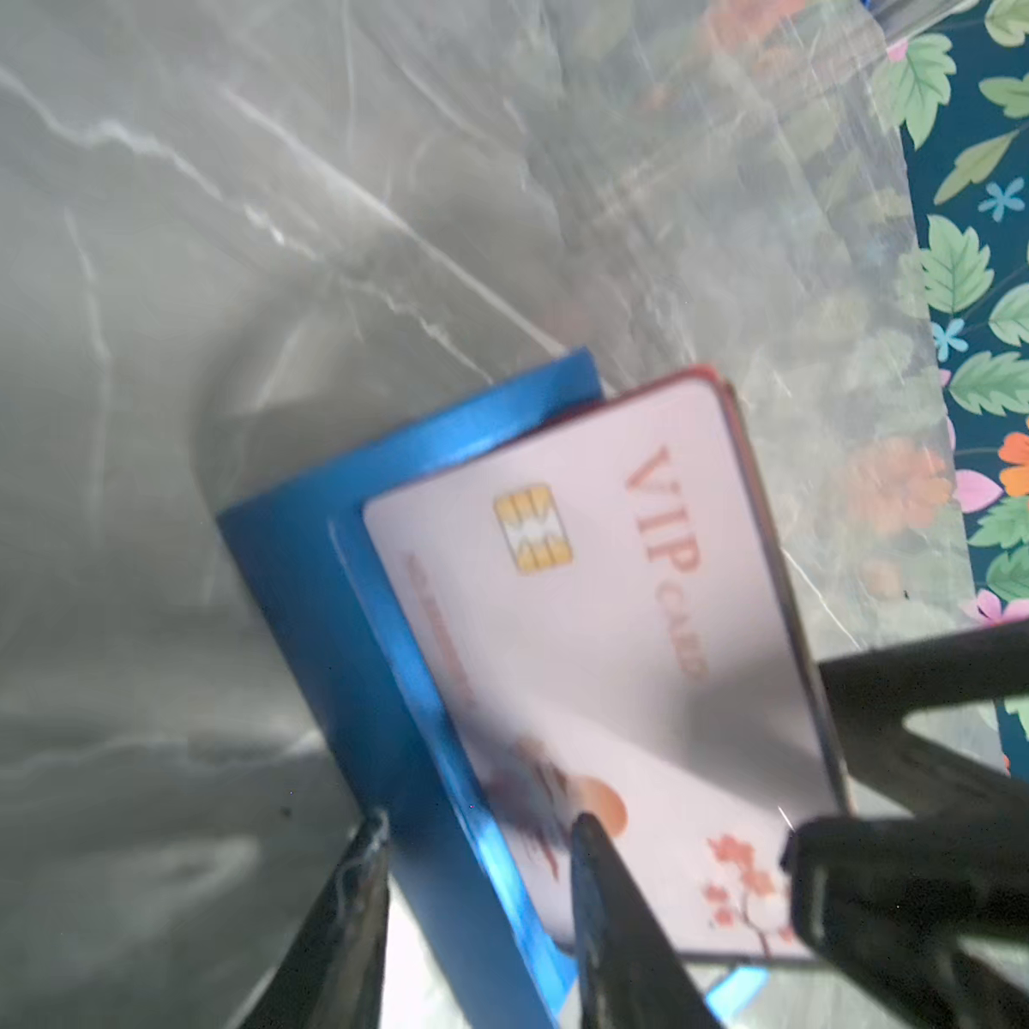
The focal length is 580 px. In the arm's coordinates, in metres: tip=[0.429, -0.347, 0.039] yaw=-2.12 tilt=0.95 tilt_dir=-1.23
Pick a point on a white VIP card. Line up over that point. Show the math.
White VIP card: pixel (594, 598)
Spot straight below the gripper: (495, 841)
Offset right in the picture: about -0.005 m (as if seen from straight overhead; perspective puts the point's pixel right of the landing spot)
Offset up in the picture: about 0.035 m
Picture right, in the arm's axes = (cos(yaw), sin(yaw)) = (cos(-2.12), sin(-2.12)) = (-0.522, -0.853)
Picture up, in the arm's axes = (-sin(yaw), cos(yaw)) = (0.853, -0.522)
Move = offset right * picture right + offset up * picture up = -0.005 * (-0.522, -0.853) + 0.035 * (0.853, -0.522) = (0.032, -0.014) m
New position = tip + move = (0.429, -0.347) + (0.032, -0.014) = (0.461, -0.361) m
Length of the move = sqrt(0.032^2 + (-0.014)^2) = 0.035 m
Lined up before the move (within 0.02 m)? 0.035 >= 0.02, so no
